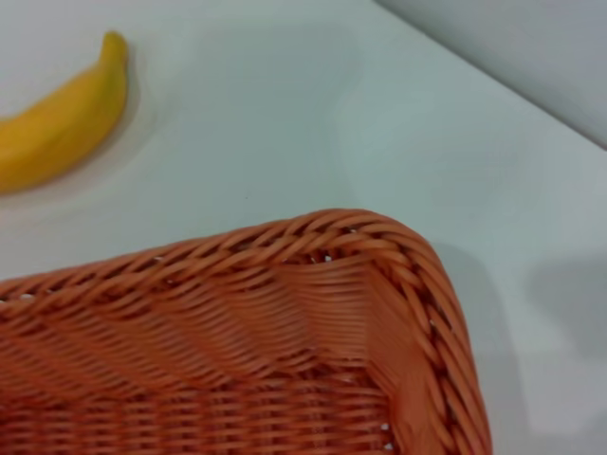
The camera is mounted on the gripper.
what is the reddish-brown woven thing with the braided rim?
It's a wicker-style basket.
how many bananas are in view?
There is one banana.
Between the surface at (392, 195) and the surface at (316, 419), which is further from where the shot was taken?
the surface at (392, 195)
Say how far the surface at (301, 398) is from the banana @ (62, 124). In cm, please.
about 18.8 cm
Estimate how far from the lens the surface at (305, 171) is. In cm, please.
about 32.6 cm
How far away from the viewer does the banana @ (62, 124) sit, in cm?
about 30.5 cm
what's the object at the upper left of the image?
a yellow banana
